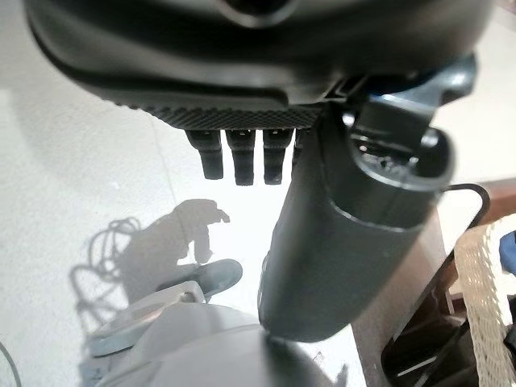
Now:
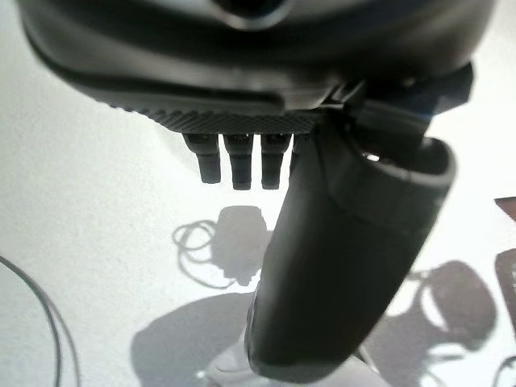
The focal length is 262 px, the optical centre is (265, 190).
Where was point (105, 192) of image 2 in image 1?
out of view
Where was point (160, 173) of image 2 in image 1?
[28, 181]
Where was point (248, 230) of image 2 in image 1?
[130, 229]
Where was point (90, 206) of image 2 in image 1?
out of view
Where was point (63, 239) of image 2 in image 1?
out of view
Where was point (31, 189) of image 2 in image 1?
out of view
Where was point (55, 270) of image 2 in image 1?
out of view
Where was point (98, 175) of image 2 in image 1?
out of view
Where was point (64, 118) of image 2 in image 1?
out of view
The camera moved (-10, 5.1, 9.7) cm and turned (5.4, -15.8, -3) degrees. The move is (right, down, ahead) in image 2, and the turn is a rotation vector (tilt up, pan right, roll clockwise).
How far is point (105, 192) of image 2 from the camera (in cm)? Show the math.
Match in image 1: out of view, so can't triangulate
Estimated depth ≈ 54.0 cm
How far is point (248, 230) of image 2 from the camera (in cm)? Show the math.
Match in image 1: (130, 229)
Lens distortion: small
Corrected for the turn = (130, 229) rotated by (-5.4, 15.8, 3) degrees = (208, 245)
Disparity in x = 208 − 248 = -40 px
Pixels from centre = 208 − 265 = -57 px
Depth = (focal length × move right − pixels from centre × move ahead) / disparity = (262 × (-10) − (-57) × 9.7) / (-40) = (-2620 − (-552.9)) / (-40) = -2067.1 / (-40) = 51.7 cm
